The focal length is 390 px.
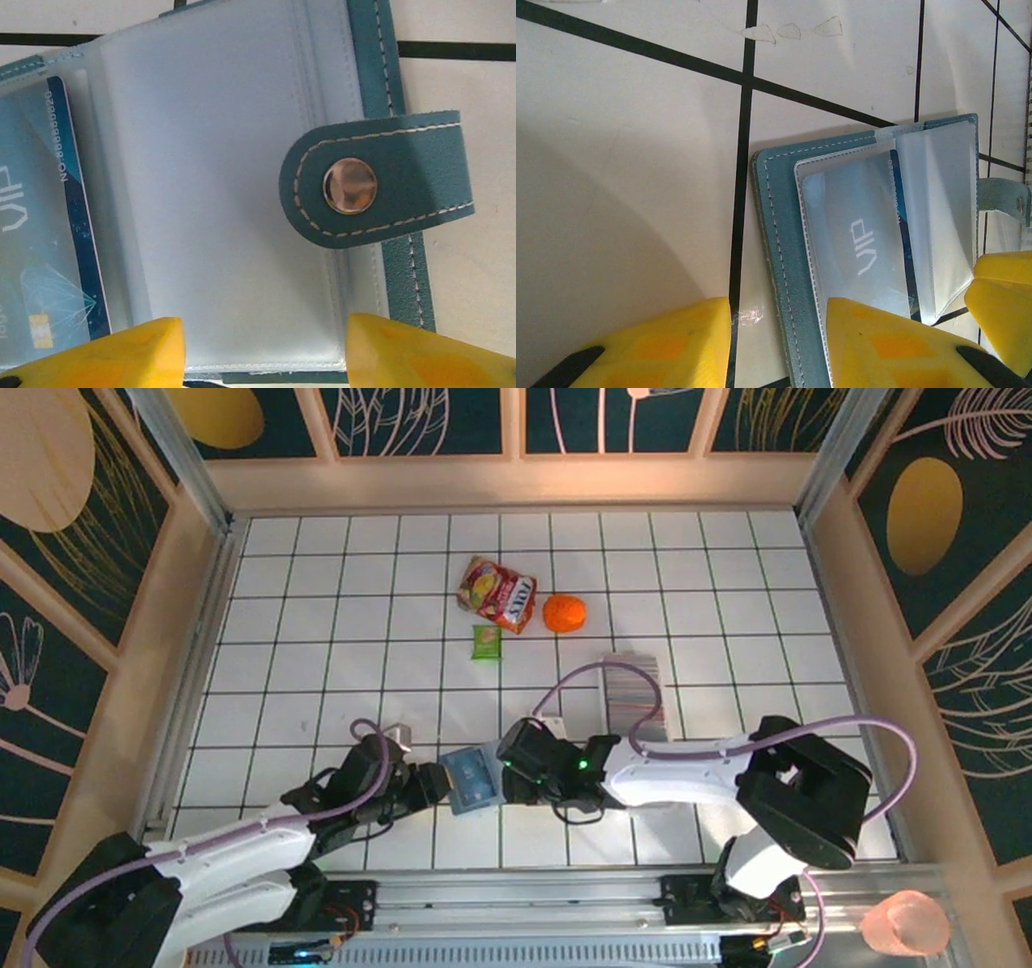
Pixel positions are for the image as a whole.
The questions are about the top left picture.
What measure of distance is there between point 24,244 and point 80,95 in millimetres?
50

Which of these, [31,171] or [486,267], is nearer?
[486,267]

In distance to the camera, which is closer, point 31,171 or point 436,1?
point 436,1

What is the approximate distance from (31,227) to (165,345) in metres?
0.068

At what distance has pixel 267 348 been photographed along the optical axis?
10.0 centimetres

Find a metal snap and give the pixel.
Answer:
(348, 187)

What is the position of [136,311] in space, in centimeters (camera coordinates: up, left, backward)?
(-3.4, 3.5, -11.0)

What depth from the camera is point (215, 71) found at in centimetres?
9.8

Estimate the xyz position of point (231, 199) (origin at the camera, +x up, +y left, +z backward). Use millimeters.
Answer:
(-1, 7, -99)

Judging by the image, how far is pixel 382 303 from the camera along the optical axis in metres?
0.093

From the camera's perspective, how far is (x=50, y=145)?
11.3 centimetres

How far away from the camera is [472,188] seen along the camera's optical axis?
90 mm

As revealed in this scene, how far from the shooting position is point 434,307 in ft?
0.308

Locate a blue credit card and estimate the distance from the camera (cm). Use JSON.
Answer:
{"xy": [24, 240], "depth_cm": 12.0}

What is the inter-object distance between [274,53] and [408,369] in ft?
0.239

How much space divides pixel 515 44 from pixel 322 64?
4.2 centimetres

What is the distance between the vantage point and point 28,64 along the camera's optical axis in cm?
11.7

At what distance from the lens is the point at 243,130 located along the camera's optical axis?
97 mm
